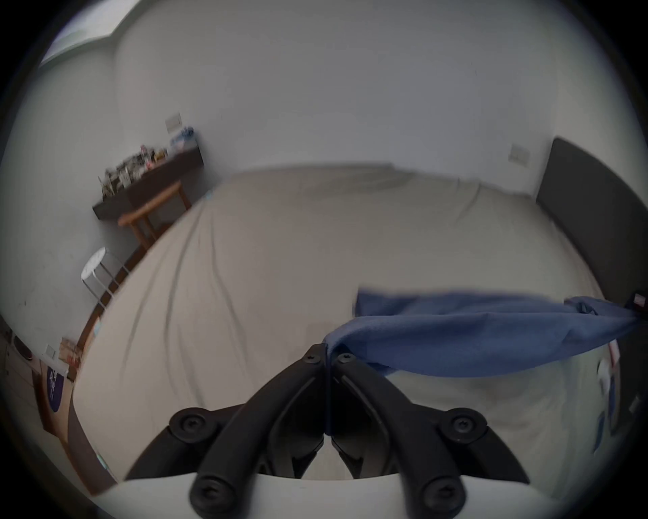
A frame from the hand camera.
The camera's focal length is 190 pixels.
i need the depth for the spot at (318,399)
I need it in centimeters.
About 7.9 cm.
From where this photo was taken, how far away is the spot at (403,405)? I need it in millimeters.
Its depth is about 52 mm.
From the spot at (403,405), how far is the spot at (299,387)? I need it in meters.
roughly 0.042 m
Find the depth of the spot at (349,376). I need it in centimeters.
It's about 7.4 cm away.
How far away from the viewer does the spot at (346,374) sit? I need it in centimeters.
About 7.6 cm from the camera.
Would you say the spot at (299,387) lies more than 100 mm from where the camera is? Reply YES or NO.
NO.
